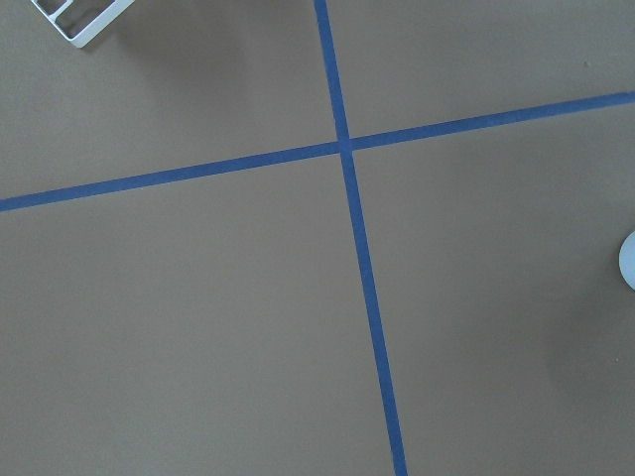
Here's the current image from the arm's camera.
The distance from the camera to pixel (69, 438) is 14.9 in.
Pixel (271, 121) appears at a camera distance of 15.0 in.
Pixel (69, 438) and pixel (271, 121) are 12.2 in apart.
